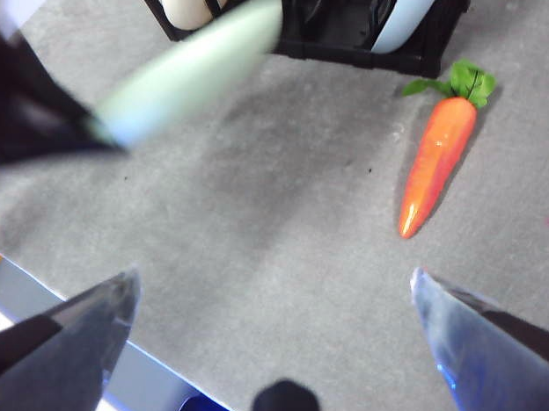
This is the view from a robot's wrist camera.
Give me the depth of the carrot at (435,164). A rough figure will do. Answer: 14 in from the camera.
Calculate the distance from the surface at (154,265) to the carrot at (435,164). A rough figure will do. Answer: Just about 12 in.
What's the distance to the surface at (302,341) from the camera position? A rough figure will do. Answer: The surface at (302,341) sits about 14 in away.
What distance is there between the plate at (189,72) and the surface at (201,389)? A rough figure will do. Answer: roughly 11 in
